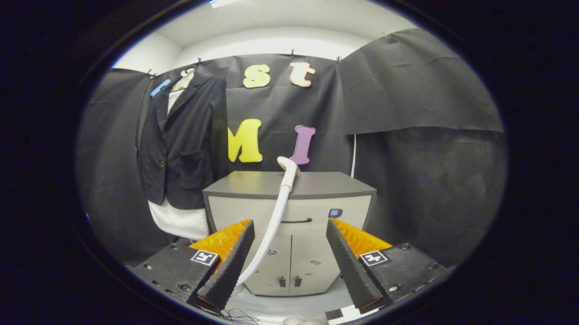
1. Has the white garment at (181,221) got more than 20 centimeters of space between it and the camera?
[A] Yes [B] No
A
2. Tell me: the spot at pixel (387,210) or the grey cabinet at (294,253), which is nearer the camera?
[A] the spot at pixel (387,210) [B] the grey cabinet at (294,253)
B
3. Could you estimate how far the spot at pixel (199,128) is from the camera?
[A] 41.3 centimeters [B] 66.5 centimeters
A
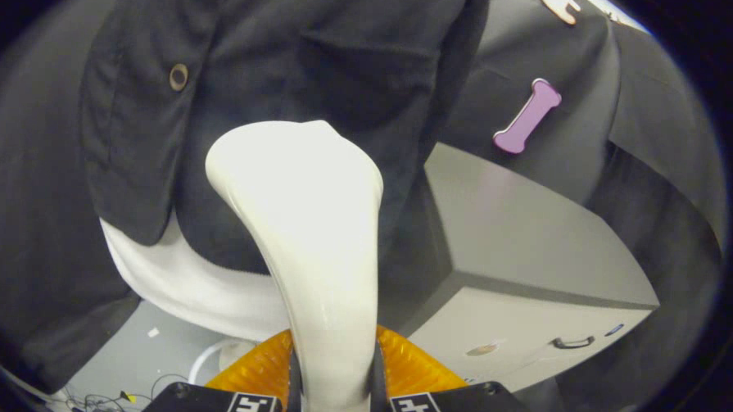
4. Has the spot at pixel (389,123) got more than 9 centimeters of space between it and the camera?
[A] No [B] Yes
B
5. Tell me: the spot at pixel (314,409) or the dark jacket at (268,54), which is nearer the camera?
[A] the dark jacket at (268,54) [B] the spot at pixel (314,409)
B
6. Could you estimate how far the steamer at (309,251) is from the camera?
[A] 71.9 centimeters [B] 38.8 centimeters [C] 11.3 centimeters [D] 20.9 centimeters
C
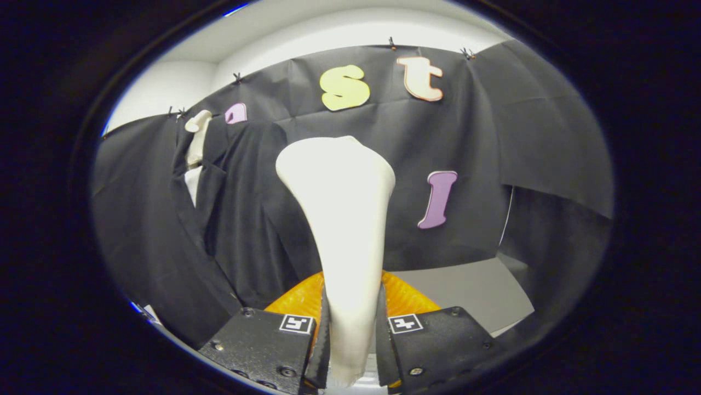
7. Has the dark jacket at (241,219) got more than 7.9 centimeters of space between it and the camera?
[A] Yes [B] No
A
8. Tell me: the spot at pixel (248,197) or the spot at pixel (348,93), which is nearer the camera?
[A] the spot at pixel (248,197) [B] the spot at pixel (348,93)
A
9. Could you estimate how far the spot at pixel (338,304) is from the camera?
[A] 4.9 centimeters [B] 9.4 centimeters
B
